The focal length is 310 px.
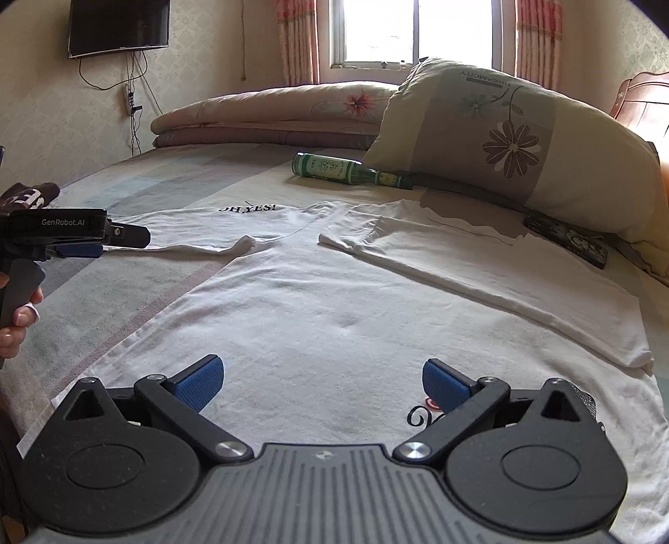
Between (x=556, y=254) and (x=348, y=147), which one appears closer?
(x=556, y=254)

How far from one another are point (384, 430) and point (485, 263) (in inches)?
6.92

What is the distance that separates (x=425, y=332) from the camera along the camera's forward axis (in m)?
0.22

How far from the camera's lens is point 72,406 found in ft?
0.21

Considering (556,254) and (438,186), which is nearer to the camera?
(556,254)

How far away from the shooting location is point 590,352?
163 mm

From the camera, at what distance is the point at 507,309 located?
215 mm

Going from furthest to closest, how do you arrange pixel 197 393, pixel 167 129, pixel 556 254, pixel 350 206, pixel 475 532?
1. pixel 167 129
2. pixel 350 206
3. pixel 556 254
4. pixel 197 393
5. pixel 475 532

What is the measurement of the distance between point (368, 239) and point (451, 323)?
0.13 meters

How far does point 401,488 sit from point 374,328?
0.626 feet

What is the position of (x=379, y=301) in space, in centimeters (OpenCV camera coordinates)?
(4.5, 0.9, 25.5)

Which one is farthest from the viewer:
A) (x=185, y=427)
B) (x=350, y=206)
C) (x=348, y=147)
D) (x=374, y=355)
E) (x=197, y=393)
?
(x=348, y=147)

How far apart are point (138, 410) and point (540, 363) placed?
0.23 meters

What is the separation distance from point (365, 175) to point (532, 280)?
296 millimetres

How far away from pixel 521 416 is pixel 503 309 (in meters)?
0.16

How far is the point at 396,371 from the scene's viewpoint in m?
0.21

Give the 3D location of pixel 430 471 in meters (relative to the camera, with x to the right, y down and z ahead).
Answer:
(0.021, 0.035, 0.052)

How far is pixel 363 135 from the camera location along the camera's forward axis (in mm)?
530

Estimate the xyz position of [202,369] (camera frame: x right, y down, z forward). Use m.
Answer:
(-0.048, 0.031, 0.115)

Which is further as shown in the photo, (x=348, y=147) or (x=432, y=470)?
(x=348, y=147)

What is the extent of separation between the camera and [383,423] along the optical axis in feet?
0.60

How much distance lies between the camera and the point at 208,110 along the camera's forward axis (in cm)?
76.3

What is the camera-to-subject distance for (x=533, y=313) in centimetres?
20.2
